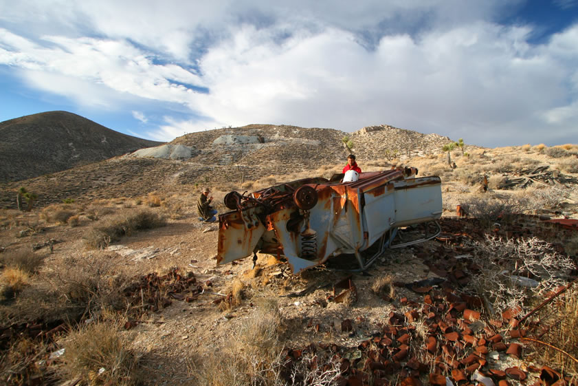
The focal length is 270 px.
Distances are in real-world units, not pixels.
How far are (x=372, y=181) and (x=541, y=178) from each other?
12865 millimetres

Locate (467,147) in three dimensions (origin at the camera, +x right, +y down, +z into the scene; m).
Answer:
(25.51, -6.50, 38.09)

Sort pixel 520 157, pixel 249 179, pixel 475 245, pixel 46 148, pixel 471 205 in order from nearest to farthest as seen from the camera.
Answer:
pixel 475 245 → pixel 471 205 → pixel 520 157 → pixel 249 179 → pixel 46 148

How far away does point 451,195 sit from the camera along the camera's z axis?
38.1ft

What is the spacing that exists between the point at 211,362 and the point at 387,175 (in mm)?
4069

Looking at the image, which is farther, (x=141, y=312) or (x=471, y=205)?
(x=471, y=205)

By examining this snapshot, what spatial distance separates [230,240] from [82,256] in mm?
4906

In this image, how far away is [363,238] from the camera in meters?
3.94

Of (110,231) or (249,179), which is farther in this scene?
(249,179)

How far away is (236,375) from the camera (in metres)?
2.18

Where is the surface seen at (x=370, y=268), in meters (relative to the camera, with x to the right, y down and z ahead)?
(1.41, 1.32, 4.63)

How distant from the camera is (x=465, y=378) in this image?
2250mm

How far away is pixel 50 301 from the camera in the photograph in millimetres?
3893

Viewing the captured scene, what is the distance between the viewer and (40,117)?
5809 centimetres

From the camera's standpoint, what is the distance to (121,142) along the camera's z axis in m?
67.4

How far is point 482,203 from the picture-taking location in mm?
7531

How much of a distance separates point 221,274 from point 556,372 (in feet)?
15.8

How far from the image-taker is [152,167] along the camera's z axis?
3541 centimetres

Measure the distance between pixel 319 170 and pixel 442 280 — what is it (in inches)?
1037

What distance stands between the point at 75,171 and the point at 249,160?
2156 cm

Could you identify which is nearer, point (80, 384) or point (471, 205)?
point (80, 384)

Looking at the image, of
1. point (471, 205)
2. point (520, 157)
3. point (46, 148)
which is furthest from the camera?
point (46, 148)

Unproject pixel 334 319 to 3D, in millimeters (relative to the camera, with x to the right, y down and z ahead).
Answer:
(566, 1579, 3318)
